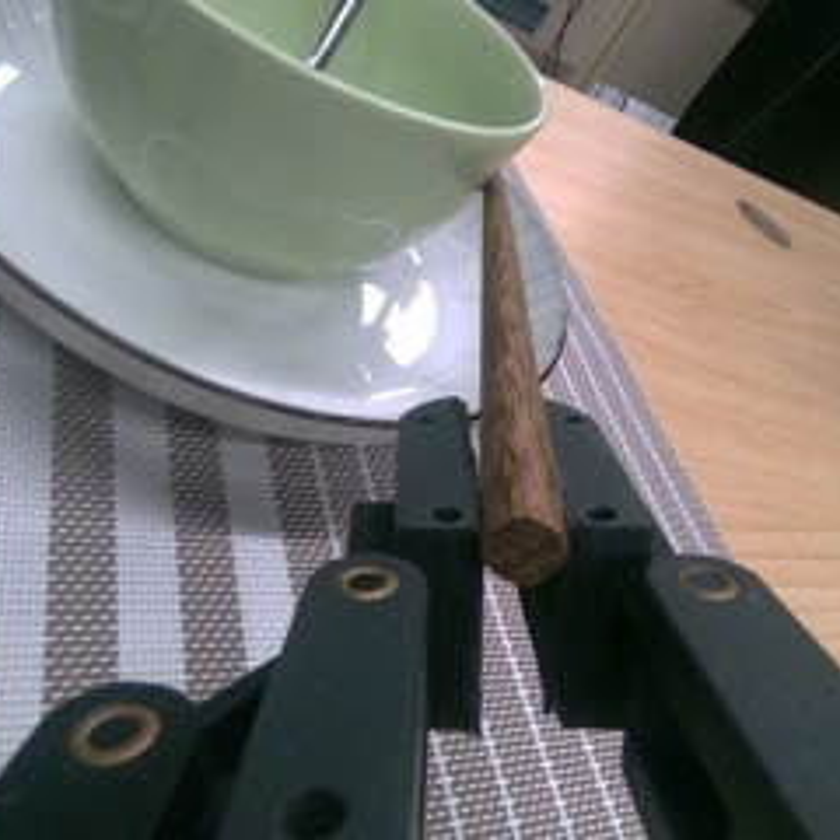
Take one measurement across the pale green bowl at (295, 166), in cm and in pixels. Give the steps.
Physical span ≈ 9.6 cm
Opposite edges: (92, 138), (526, 138)
Span in the image = 526 − 92 = 434 px
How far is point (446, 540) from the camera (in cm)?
7.7
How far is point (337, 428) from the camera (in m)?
0.149
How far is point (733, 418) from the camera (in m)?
0.305
